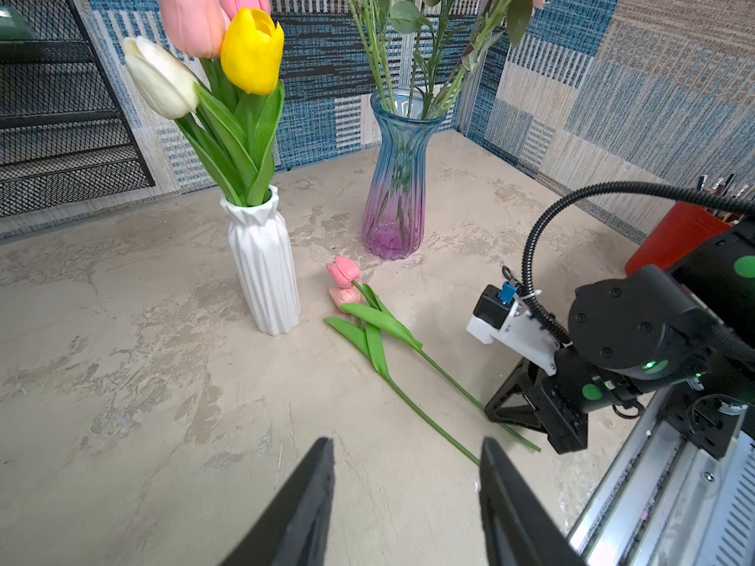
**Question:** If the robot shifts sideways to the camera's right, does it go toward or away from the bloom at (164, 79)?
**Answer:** Away from

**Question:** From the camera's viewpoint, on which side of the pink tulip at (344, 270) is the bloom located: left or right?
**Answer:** Left

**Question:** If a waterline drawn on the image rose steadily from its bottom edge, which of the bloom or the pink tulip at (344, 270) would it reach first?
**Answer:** The pink tulip

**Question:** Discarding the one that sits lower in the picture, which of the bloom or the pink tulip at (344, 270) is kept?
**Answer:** The bloom

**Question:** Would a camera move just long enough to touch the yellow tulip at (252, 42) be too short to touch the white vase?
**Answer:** Yes

